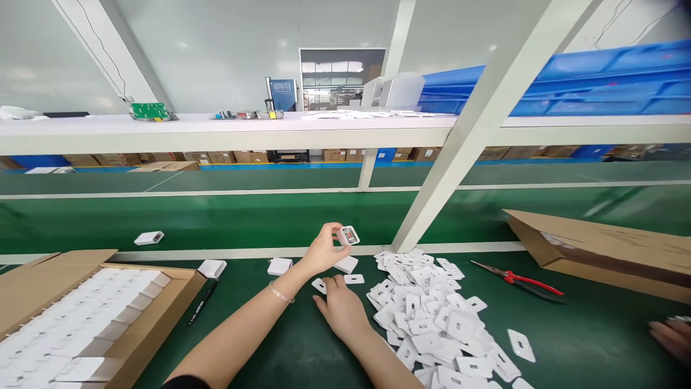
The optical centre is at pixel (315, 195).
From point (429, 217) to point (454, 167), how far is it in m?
0.17

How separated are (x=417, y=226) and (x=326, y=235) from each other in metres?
0.23

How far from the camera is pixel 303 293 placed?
1.355 ft

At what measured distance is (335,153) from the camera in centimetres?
325.9

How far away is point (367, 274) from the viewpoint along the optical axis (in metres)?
0.45

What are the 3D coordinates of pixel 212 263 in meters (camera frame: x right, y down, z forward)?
(-0.284, 0.248, 0.471)

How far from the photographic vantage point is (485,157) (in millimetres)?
3407

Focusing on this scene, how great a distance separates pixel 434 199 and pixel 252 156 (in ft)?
11.48

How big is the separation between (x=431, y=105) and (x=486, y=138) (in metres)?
0.37

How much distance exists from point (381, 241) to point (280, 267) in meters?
0.79

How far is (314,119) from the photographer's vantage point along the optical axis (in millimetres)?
298

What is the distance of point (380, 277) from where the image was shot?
440 millimetres

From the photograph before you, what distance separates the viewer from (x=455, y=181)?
318 millimetres

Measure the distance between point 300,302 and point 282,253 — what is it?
0.518ft

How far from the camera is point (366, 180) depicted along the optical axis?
2.686 feet

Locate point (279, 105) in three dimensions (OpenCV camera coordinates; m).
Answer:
(-0.588, -1.915, 2.757)

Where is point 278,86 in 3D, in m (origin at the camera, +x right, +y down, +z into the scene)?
(-0.539, -2.103, 2.503)

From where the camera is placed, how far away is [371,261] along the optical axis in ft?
1.60
